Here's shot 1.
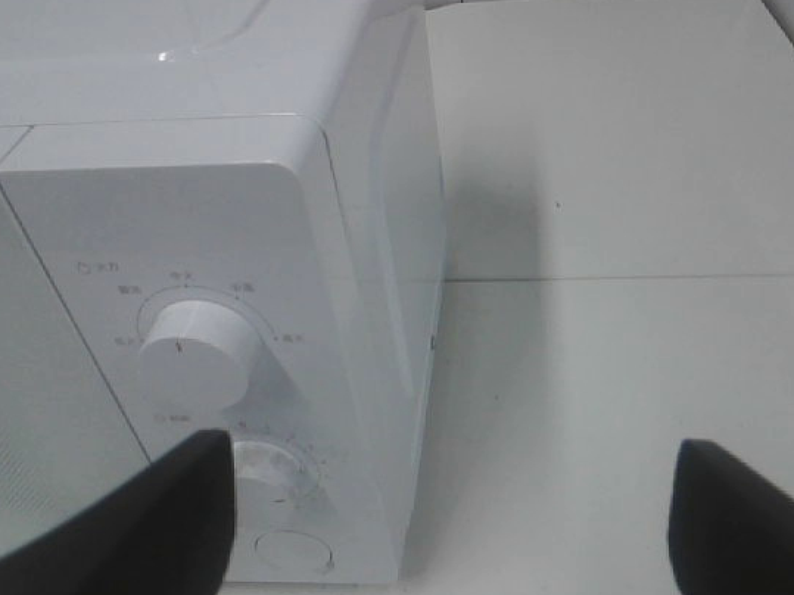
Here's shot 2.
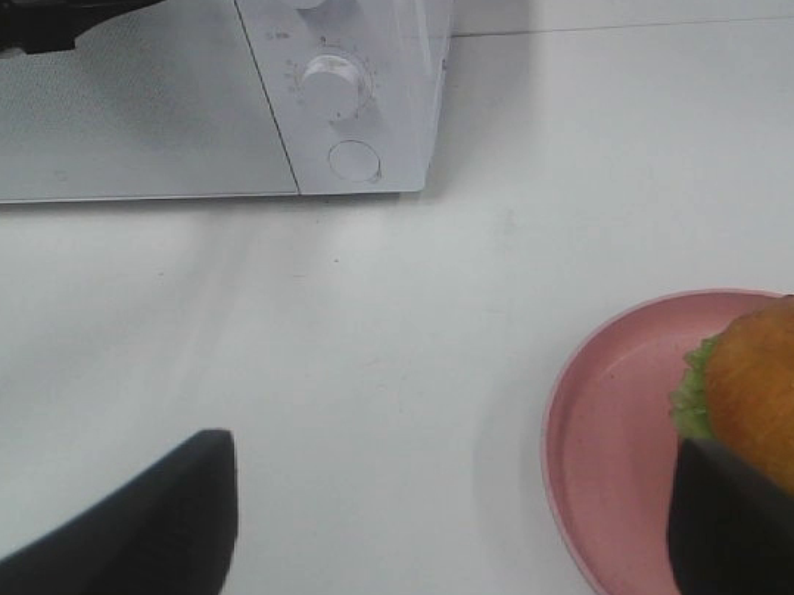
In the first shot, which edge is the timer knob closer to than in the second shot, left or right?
left

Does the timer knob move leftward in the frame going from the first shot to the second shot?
no

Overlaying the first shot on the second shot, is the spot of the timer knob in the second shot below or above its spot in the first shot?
above

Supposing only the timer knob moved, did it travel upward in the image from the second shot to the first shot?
no

